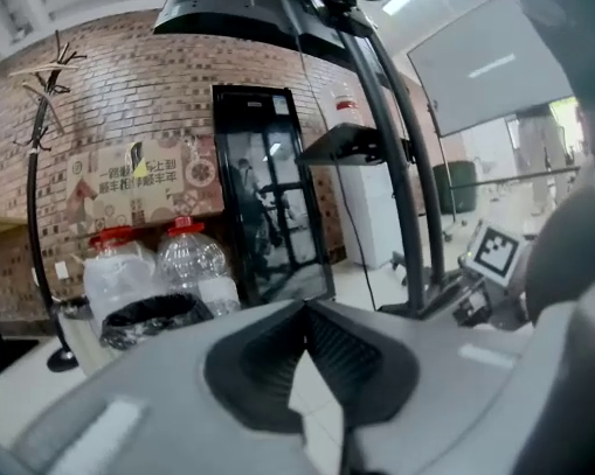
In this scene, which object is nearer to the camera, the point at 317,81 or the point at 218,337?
the point at 218,337

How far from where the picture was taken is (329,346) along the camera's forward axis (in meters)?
0.09

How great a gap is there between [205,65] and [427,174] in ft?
4.38

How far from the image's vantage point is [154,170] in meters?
0.44

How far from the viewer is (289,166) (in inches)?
25.28

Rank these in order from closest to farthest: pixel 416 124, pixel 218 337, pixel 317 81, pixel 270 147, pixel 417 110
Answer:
pixel 218 337 < pixel 416 124 < pixel 270 147 < pixel 317 81 < pixel 417 110

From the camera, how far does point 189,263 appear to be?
47.2 centimetres

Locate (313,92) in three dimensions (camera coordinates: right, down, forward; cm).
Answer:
(13.4, -111.7, 109.6)

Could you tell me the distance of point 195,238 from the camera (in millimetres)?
499

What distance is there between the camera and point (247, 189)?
1.906ft

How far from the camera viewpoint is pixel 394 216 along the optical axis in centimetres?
103.8

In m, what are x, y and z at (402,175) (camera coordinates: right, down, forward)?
(0.248, -0.140, 0.362)

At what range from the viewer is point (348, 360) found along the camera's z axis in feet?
0.25

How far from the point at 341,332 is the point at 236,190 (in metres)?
0.57

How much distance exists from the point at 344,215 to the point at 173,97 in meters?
1.27

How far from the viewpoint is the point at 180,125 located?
2.374 feet

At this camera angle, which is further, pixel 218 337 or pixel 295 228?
pixel 295 228

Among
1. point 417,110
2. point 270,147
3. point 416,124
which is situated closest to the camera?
point 416,124

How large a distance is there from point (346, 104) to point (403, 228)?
35.98 inches

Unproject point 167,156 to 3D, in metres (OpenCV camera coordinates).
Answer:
(-0.420, -0.250, 0.451)

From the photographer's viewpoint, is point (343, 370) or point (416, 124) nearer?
point (343, 370)

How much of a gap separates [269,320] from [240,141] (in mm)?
628

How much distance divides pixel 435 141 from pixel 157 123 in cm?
317.4
